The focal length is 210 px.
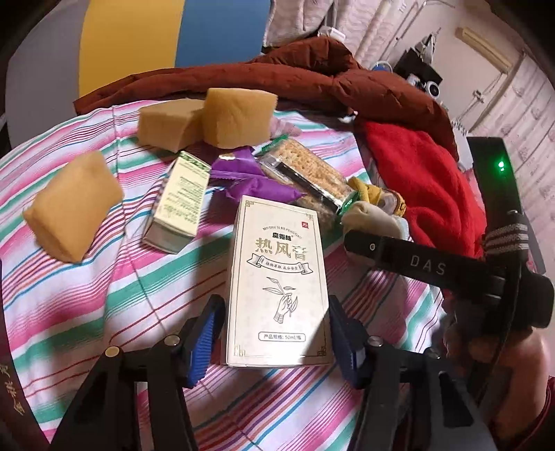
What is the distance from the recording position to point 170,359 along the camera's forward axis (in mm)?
64

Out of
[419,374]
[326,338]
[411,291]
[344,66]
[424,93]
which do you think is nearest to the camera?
[419,374]

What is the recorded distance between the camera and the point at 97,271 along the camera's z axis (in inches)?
4.71

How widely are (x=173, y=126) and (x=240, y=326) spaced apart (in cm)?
17.4

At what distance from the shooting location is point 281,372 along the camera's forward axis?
0.409 feet

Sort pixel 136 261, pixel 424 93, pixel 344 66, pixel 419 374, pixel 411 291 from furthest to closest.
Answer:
pixel 344 66
pixel 424 93
pixel 411 291
pixel 136 261
pixel 419 374

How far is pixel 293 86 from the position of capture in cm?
27.9

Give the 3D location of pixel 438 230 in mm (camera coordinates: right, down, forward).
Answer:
(223, -16, 224)

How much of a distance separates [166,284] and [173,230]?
3.9 centimetres

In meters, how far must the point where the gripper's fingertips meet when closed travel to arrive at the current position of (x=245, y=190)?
0.078

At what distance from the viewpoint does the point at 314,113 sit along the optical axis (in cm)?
37.7

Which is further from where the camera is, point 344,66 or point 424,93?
point 344,66

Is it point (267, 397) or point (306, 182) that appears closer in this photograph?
point (267, 397)

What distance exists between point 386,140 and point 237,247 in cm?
35.0

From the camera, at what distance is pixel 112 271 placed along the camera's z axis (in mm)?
118

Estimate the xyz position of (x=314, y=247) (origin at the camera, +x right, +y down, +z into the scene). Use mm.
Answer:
(24, 3, 123)

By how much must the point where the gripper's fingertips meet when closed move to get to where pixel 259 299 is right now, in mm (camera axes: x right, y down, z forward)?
(-6, -8, -34)

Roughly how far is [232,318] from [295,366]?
0.119ft

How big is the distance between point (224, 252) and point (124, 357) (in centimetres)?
10.8

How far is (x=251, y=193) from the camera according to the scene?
15.6 cm

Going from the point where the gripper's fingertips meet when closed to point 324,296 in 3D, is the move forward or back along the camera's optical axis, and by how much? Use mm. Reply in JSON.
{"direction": "back", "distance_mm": 23}

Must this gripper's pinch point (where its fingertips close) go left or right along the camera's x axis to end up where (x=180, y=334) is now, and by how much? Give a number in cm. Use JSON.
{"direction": "left", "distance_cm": 3.9}

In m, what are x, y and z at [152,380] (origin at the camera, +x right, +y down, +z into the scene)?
(-0.041, 0.047, 0.052)

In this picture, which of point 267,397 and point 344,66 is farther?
point 344,66

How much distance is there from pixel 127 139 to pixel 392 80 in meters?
0.457

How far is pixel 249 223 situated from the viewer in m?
0.118

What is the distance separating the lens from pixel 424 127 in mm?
300
